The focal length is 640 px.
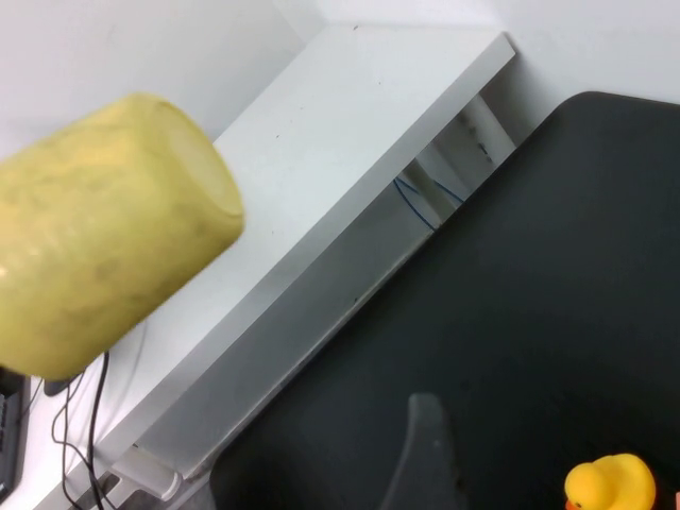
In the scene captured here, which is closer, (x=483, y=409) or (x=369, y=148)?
(x=483, y=409)

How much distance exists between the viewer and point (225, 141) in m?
1.165

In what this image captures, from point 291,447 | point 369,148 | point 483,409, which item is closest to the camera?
point 291,447

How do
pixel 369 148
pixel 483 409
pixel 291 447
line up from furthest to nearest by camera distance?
pixel 369 148
pixel 483 409
pixel 291 447

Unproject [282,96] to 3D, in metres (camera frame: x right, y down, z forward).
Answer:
(-0.089, -0.295, 1.122)

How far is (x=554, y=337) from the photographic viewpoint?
491 millimetres

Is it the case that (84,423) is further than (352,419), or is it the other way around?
(84,423)

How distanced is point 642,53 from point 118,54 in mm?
874

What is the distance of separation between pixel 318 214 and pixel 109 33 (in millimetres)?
612

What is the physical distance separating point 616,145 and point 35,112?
0.957 meters

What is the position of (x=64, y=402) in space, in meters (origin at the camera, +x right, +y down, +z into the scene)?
(-0.372, 0.191, 0.896)

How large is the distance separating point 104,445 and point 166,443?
449 millimetres

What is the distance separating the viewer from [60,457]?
79.2 cm

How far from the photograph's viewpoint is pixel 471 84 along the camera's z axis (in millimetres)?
760

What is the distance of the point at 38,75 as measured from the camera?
43.44 inches

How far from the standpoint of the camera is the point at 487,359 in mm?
519

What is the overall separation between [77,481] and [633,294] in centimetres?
63.1

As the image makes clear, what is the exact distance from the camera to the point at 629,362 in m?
0.438

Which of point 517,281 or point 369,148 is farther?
point 369,148

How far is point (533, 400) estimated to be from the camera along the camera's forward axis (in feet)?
1.548

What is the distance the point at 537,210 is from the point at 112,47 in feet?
2.785

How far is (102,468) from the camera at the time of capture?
0.764 metres

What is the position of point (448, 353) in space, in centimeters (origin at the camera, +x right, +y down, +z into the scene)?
(9.9, 7.6, 55.2)
